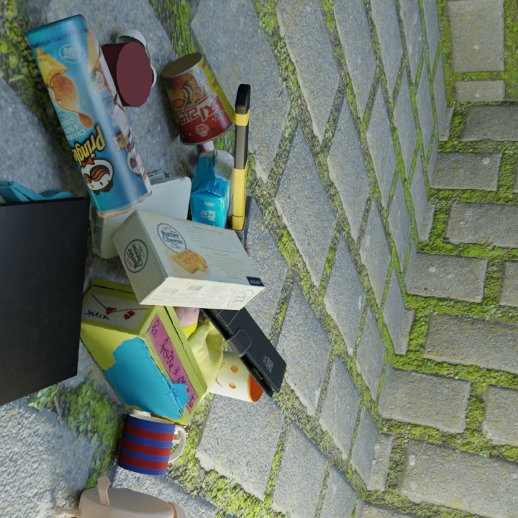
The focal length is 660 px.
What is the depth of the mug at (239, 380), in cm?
121.3
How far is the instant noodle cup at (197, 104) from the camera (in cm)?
101.0
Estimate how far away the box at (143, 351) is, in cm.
92.1
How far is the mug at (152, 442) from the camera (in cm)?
100.9
